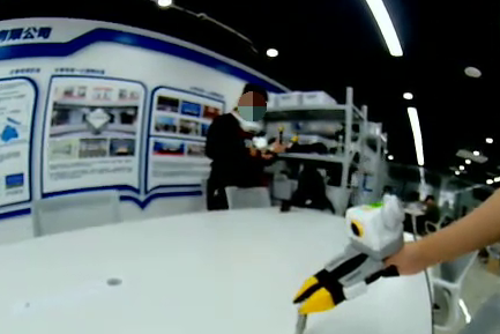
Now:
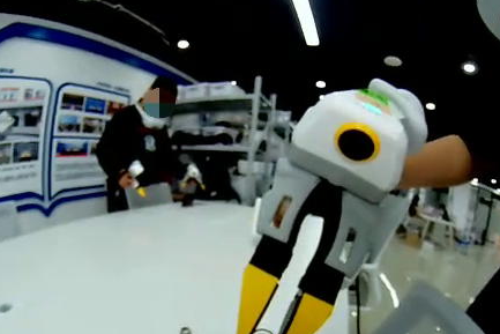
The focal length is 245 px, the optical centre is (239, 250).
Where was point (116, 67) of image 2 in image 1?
[206, 72]
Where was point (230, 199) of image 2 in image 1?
[324, 208]
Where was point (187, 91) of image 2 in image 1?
[280, 99]
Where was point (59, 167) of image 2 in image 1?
[156, 164]
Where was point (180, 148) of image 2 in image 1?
[275, 155]
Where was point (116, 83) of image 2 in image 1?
[209, 88]
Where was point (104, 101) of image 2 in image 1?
[199, 105]
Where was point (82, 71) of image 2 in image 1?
[173, 75]
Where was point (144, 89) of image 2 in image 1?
[238, 95]
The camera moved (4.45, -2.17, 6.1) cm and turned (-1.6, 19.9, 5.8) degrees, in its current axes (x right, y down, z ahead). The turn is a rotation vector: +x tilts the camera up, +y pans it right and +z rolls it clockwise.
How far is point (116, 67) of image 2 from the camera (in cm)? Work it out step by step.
In image 1: (206, 72)
Lens distortion: too large to triangulate
Depth by eye ≈ 184.8 cm
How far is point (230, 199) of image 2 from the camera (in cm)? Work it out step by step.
In image 1: (324, 208)
Lens distortion: too large to triangulate
Depth by eye ≈ 229.3 cm
